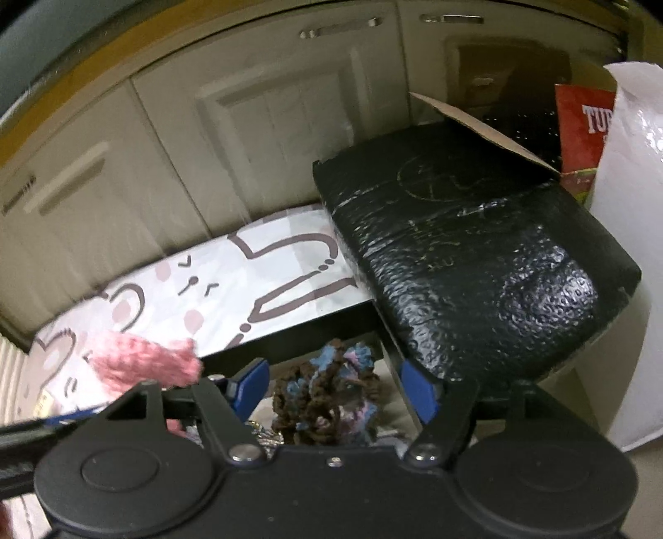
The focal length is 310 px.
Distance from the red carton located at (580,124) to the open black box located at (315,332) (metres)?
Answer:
0.388 metres
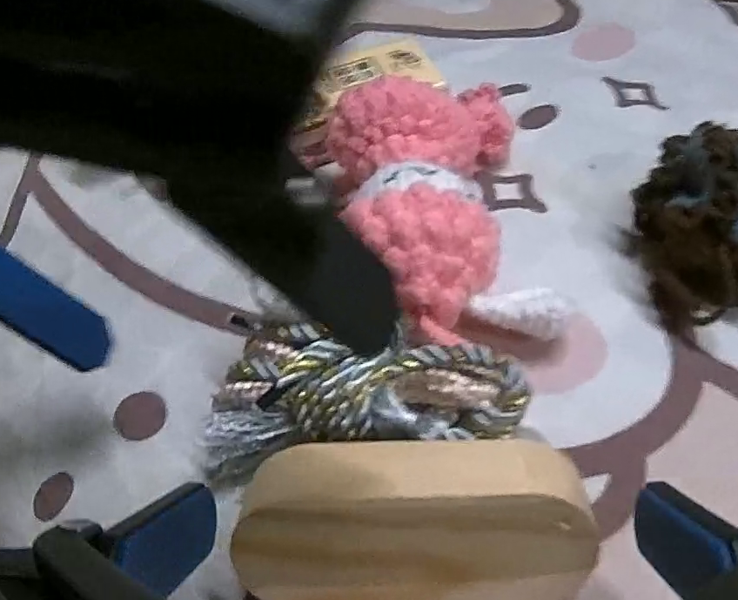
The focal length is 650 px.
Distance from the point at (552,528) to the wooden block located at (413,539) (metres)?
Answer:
0.033 metres
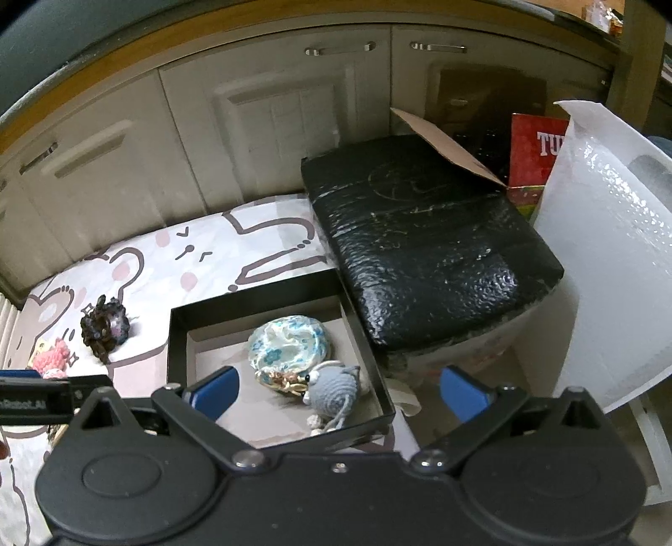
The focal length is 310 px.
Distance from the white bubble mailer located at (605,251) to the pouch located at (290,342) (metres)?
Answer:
0.388 metres
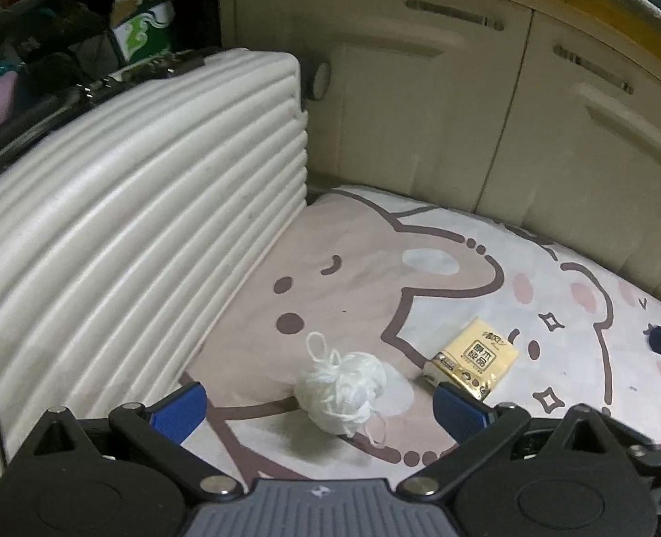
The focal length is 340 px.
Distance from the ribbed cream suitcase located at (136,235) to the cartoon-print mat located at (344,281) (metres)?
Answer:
0.207 metres
